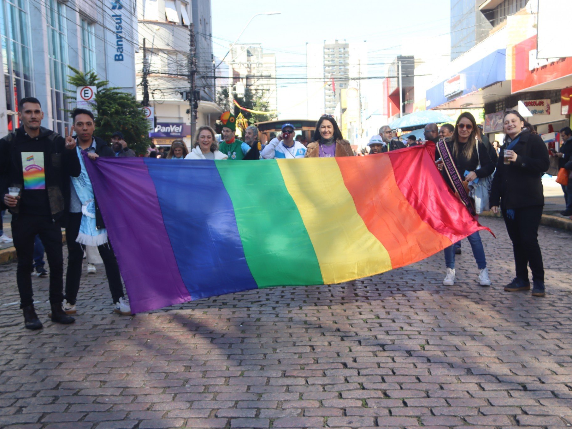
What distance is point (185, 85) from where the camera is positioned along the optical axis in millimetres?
49015

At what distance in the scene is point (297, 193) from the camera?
19.3 feet

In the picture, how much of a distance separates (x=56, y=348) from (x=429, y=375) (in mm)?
2894

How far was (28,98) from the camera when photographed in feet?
16.2

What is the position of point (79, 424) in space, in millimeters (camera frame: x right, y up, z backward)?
(-1167, -1186, -3125)

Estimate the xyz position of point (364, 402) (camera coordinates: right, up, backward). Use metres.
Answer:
(0.47, -1.14, -3.37)

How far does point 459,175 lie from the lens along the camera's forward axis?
6315 millimetres

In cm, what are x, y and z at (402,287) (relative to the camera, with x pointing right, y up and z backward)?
(134, -83, -641)

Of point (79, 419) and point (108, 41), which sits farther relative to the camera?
point (108, 41)

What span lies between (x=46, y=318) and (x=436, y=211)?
13.9ft

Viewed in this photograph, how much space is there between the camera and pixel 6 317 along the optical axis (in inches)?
215

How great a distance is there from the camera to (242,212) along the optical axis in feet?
18.1

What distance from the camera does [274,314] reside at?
539 cm

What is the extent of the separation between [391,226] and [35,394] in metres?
3.81

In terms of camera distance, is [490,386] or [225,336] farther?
[225,336]

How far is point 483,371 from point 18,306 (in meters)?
4.70

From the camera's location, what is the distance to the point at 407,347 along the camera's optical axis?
4356 mm

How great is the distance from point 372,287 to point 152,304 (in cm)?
269

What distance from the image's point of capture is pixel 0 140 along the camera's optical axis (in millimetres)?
4929

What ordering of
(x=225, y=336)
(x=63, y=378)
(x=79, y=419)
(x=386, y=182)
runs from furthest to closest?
(x=386, y=182) > (x=225, y=336) > (x=63, y=378) > (x=79, y=419)

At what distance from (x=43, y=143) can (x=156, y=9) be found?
4584 centimetres

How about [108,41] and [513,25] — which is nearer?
[513,25]

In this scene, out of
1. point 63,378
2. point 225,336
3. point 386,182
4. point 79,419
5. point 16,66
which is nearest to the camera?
point 79,419
